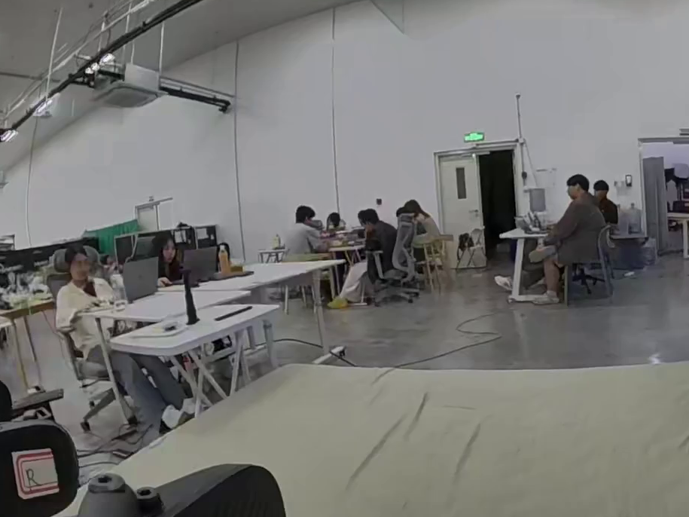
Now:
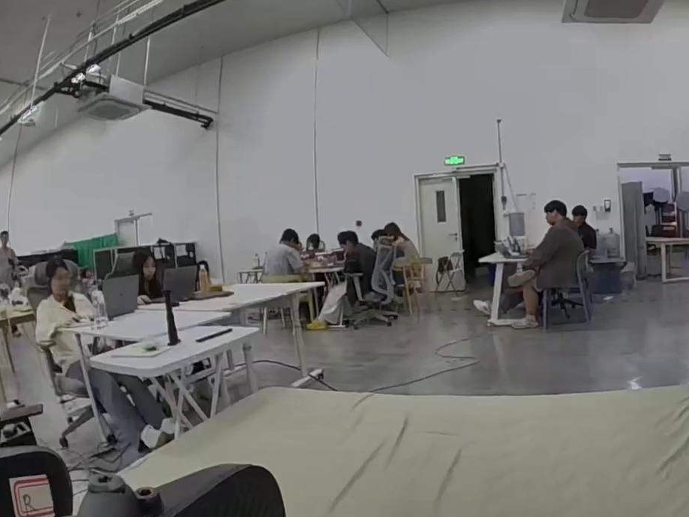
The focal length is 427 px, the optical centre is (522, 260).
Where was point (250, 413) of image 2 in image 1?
[269, 390]
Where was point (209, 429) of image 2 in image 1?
[228, 408]
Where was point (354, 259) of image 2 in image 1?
[374, 237]
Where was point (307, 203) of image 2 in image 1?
[327, 182]
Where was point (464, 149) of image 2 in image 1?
[483, 126]
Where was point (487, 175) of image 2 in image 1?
[507, 152]
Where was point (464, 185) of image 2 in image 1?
[484, 161]
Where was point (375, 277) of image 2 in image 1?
[395, 255]
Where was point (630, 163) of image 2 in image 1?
[651, 138]
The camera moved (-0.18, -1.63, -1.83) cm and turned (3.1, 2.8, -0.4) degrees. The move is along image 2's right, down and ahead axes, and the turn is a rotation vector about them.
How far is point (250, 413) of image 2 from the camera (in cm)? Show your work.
Same point in image 1: (269, 390)
Lens distortion: too large to triangulate
Depth ~ 125.1 cm
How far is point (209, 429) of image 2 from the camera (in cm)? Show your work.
Same point in image 1: (228, 408)
Lens distortion: too large to triangulate
Depth ~ 108.3 cm
